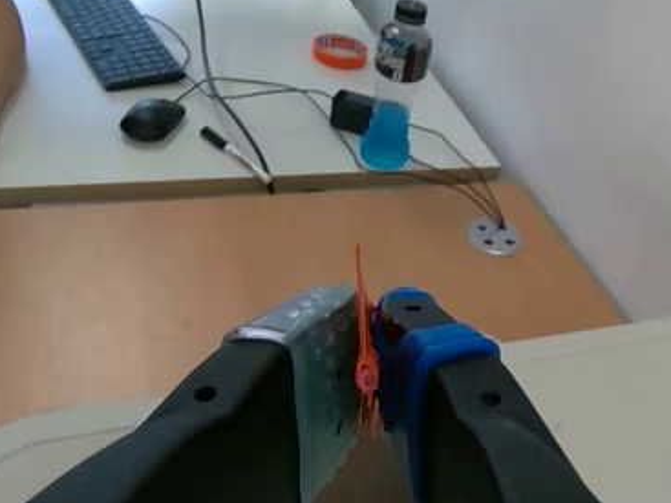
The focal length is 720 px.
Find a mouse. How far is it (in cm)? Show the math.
Pixel: (149, 119)
Opposite edges: (121, 121), (183, 121)
Span in the image = 183 - 121 = 62 px
Physical span ≈ 7.5 cm
Depth = focal length × physical span / span in the image = 720 × 7.5 / 62 = 87.1 cm
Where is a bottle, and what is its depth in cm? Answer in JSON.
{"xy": [394, 90], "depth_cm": 91.8}
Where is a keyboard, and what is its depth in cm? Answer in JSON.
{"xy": [108, 26], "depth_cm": 105.8}
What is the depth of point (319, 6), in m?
1.298
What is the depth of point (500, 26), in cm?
102.7
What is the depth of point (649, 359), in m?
0.505
